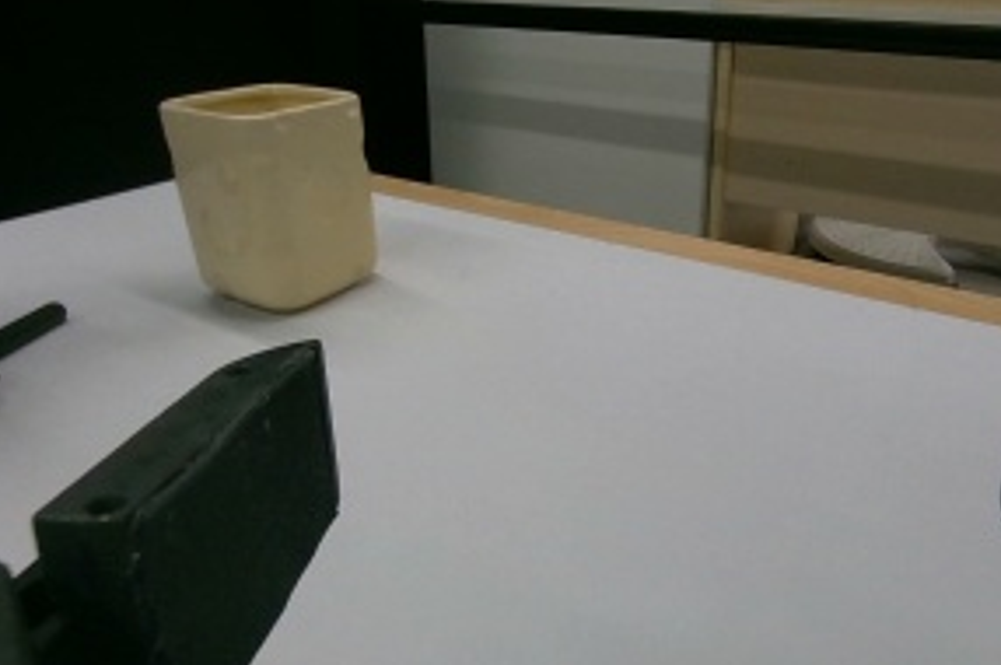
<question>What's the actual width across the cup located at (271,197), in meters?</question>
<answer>To grasp the cup located at (271,197), the gripper must open about 0.10 m.</answer>
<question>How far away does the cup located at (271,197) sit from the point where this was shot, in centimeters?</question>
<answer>The camera sees the cup located at (271,197) at a depth of 38 cm.</answer>
